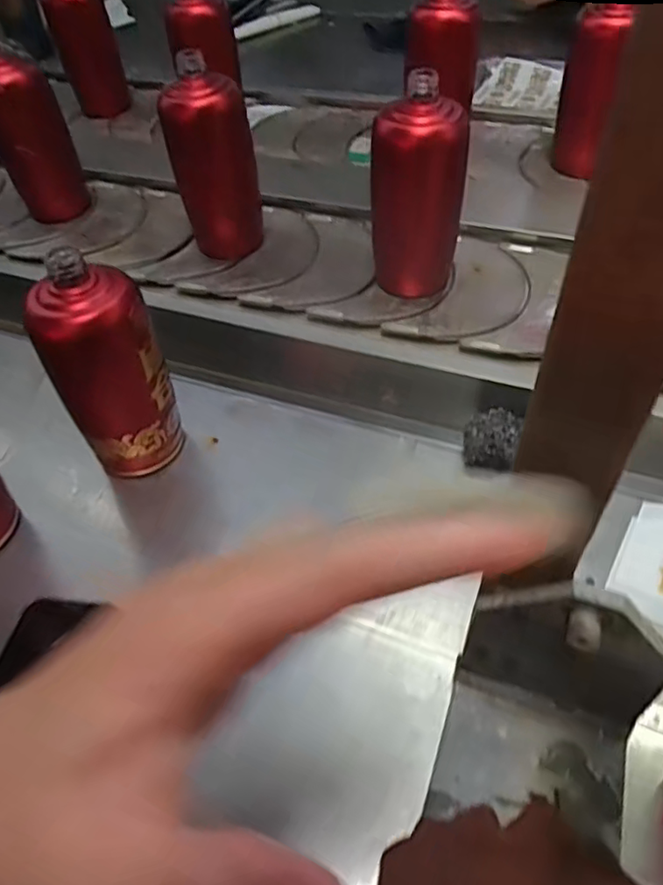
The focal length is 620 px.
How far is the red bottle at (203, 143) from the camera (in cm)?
63.8
